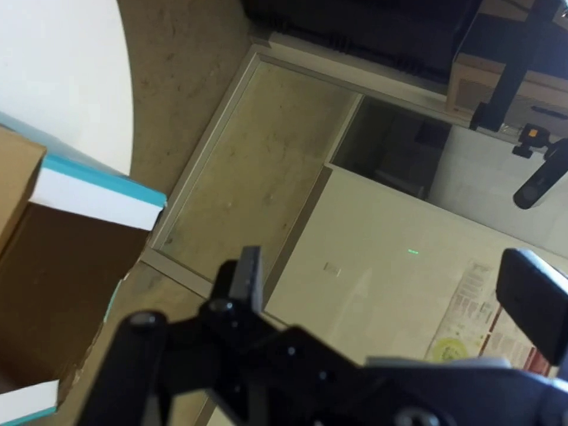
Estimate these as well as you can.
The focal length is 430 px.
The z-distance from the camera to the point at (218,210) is 225.3 centimeters.
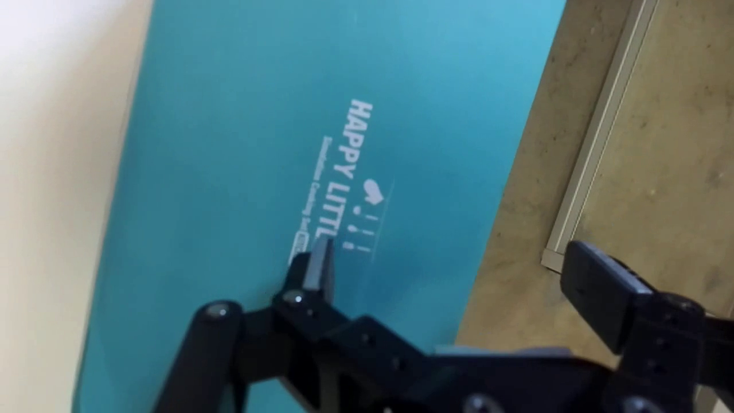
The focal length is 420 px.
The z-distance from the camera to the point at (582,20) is 148.1 centimeters.
